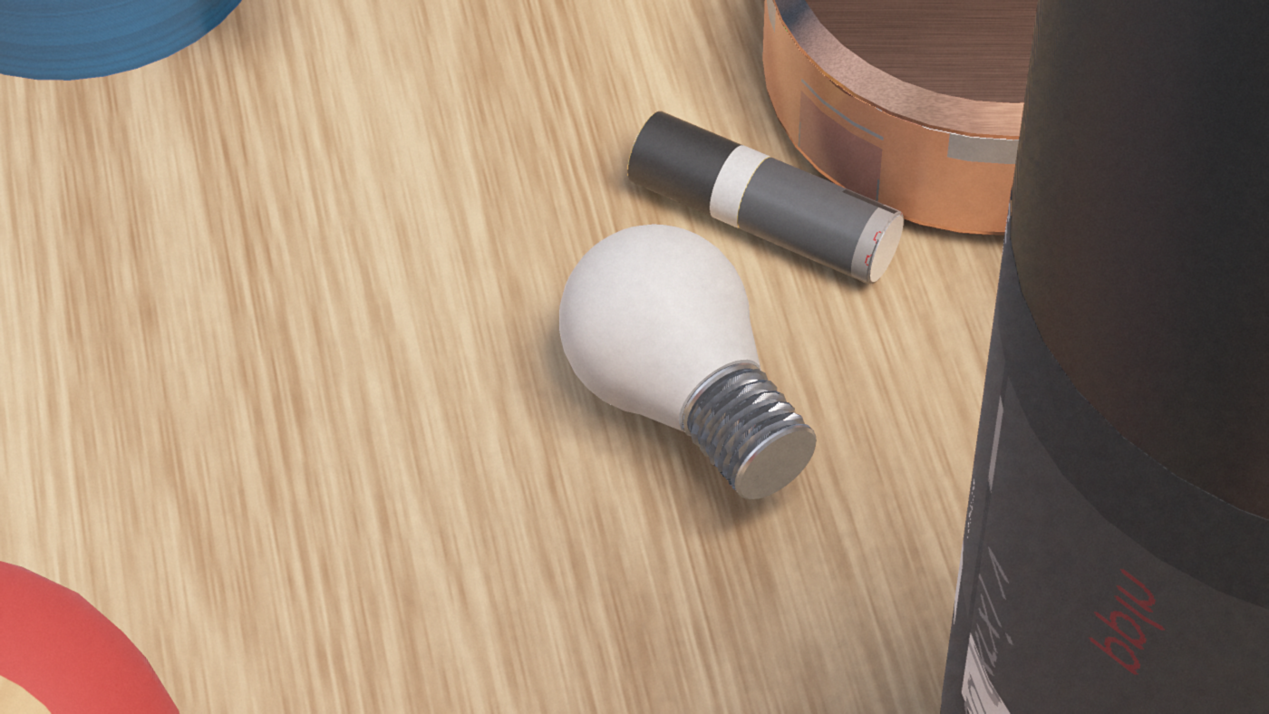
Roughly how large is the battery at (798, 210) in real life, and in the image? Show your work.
Real size ≈ 5.2 cm
Edges: (634, 140), (894, 252)
Size in the image = √((894 − 634)² + (252 − 140)²) = 283 px
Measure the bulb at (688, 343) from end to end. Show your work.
Real size ≈ 5.0 cm
Edges: (576, 265), (813, 430)
Size in the image = √((813 − 576)² + (430 − 265)²) = 289 px
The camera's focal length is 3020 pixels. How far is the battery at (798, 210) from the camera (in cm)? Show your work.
Distance = focal length × real size ÷ size in the image = 3020 × 5.2 ÷ 283 = 55.5 cm
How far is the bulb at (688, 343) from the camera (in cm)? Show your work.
Distance = focal length × real size ÷ size in the image = 3020 × 5.0 ÷ 289 = 52.2 cm
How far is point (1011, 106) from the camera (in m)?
0.525
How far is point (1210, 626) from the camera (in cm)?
34.6
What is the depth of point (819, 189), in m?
0.541
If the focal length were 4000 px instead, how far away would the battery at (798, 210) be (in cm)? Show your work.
Distance = focal length × real size ÷ size in the image = 4000 × 5.2 ÷ 283 = 73.5 cm
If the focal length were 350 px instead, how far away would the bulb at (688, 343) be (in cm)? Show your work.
Distance = focal length × real size ÷ size in the image = 350 × 5.0 ÷ 289 = 6.1 cm
